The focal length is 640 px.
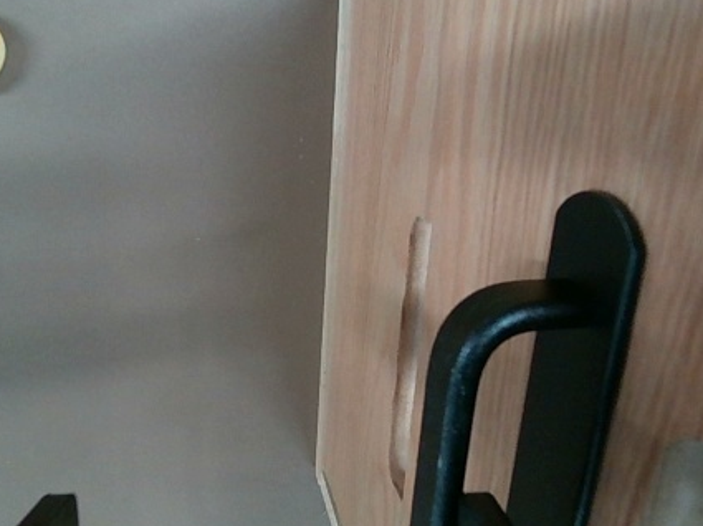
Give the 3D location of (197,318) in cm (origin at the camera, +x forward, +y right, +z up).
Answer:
(39.8, -9.7, -3.5)

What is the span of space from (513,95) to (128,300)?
0.919 feet

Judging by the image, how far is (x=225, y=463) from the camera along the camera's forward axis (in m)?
0.437

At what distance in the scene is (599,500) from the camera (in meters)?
0.149

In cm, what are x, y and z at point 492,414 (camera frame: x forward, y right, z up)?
(20.2, 4.3, -4.7)

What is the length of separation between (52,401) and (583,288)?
1.155ft

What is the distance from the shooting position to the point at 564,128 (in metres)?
0.158

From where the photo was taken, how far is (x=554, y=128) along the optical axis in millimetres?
162

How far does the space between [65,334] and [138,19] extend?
0.190 m

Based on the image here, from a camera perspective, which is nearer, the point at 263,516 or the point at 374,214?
the point at 374,214

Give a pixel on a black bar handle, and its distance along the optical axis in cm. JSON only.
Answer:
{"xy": [455, 420], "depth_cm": 14.6}

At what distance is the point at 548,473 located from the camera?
0.539ft

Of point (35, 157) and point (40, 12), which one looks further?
point (35, 157)

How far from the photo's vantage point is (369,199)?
0.321 meters

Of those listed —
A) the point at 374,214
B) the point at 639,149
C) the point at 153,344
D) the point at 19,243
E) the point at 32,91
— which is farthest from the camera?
the point at 153,344

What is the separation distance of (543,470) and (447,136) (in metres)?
0.114

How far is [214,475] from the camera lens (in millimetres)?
438

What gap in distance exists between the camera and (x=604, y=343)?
141 mm
